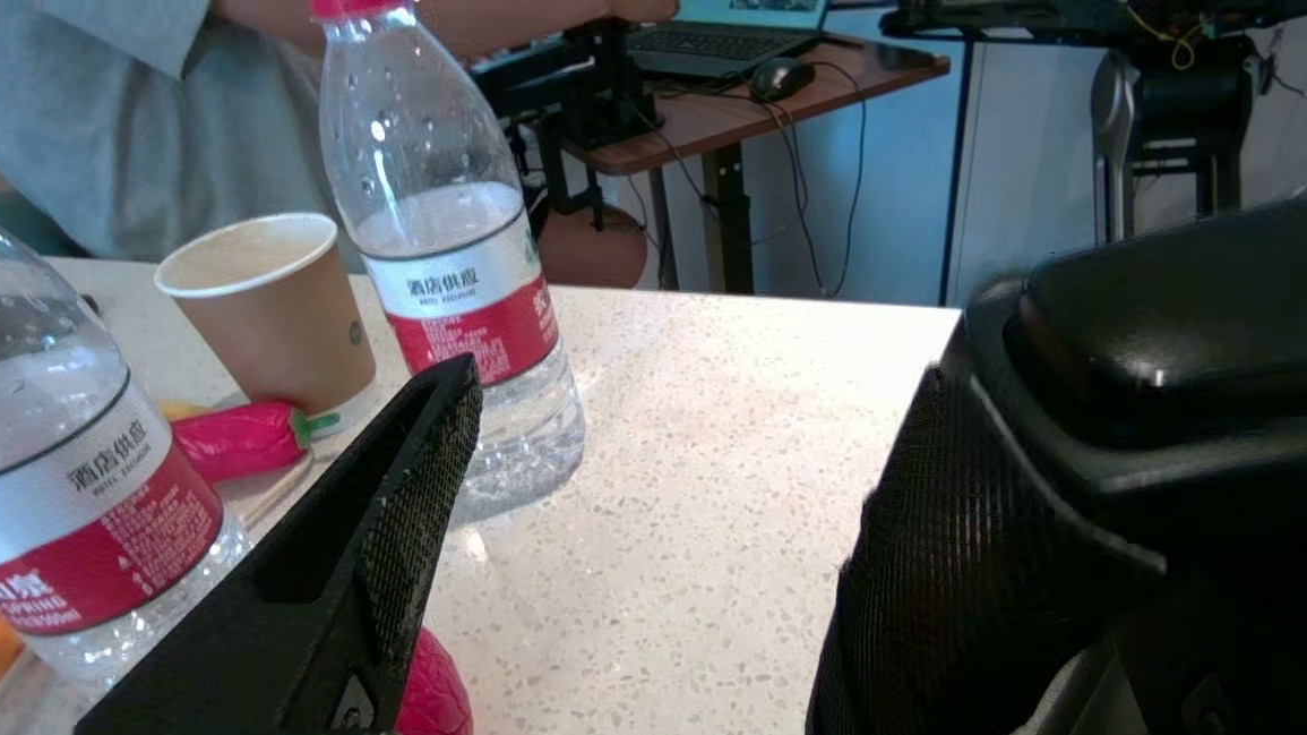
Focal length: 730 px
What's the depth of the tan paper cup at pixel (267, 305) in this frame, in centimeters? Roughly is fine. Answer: 32 cm
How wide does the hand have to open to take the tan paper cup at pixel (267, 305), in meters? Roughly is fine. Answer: 0.07 m
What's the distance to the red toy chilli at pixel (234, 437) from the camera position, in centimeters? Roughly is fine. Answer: 33 cm
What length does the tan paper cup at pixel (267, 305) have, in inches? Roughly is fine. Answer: 4 in
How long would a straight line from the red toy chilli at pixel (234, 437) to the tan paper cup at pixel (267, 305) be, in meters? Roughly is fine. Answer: 0.06 m
